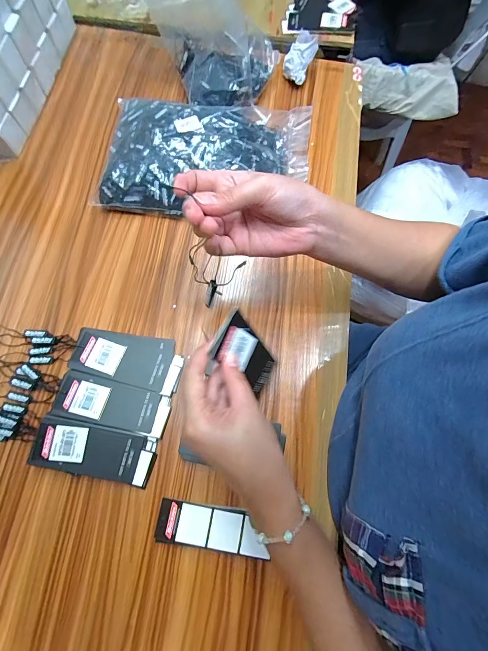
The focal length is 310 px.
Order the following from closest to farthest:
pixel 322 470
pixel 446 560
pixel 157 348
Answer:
pixel 446 560 < pixel 322 470 < pixel 157 348

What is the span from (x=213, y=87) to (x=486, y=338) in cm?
48.0

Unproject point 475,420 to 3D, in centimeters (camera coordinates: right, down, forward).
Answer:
(13.8, 5.7, 18.6)

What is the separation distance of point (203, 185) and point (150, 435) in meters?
0.262

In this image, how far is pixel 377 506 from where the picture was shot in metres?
0.213

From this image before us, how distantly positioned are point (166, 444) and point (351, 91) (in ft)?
1.984

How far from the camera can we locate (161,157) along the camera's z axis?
0.402m

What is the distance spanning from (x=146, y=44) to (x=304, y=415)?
647mm

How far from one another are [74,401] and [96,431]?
1.61 inches

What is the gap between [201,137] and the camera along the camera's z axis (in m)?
0.407

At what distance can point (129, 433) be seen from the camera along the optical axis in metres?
0.341

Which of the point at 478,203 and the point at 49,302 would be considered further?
the point at 478,203

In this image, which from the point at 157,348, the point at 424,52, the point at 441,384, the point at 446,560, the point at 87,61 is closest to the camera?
the point at 446,560

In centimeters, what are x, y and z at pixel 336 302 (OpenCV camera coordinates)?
(12.1, -3.1, 41.0)

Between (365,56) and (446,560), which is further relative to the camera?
(365,56)

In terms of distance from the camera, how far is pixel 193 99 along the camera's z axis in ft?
1.548

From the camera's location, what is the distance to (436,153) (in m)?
1.657

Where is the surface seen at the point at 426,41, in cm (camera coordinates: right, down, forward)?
(48.1, -74.8, 82.2)

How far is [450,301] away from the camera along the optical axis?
0.231 meters

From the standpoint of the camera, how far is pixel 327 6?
0.547m

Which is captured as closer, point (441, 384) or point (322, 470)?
point (441, 384)

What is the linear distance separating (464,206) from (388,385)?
0.962m

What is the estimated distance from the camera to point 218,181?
26.1 cm
